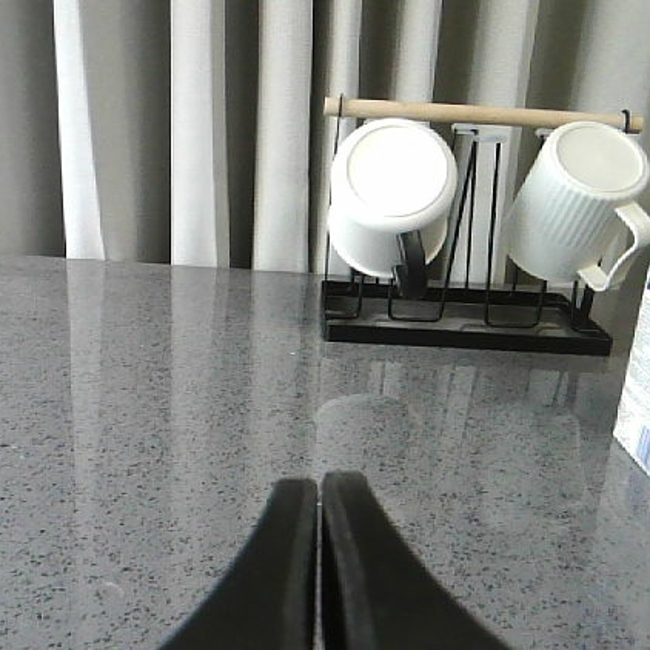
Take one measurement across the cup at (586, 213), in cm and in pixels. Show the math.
True size ≈ 11.6 cm
Edge pixels: (552, 281), (627, 136)
Size in the image = sqrt((627 - 552)^2 + (281 - 136)^2) = 163 px
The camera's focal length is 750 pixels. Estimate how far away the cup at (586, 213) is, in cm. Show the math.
Depth = focal length * true size / size in the image = 750 * 11.6 / 163 = 53.4 cm
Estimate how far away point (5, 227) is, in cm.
76.9
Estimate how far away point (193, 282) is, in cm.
71.6
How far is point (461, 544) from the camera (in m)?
0.342
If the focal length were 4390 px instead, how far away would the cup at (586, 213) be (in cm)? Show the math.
Depth = focal length * true size / size in the image = 4390 * 11.6 / 163 = 312.4 cm
